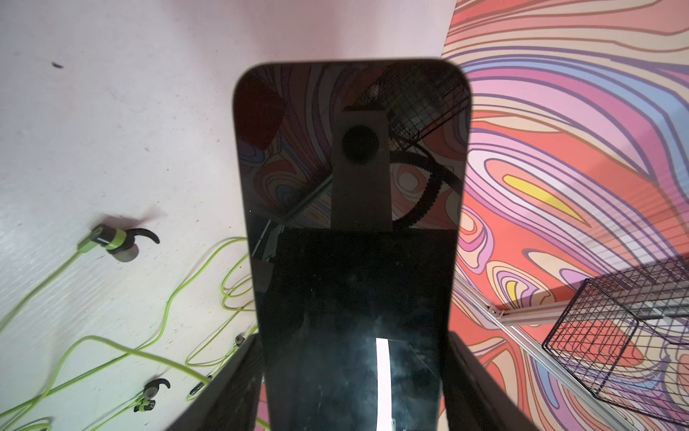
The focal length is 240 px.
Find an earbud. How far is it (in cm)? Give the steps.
Location: (116, 240)
Endpoints: (117, 259), (120, 229)
Apparent span = √((120 − 117)² + (259 − 229)²) = 30 px
Real span ≈ 1.7 cm
Depth = focal length × real span ÷ apparent span = 240 × 1.7 ÷ 30 = 13.6 cm
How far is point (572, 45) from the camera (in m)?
0.277
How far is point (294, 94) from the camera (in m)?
0.072
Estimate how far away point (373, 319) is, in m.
0.094
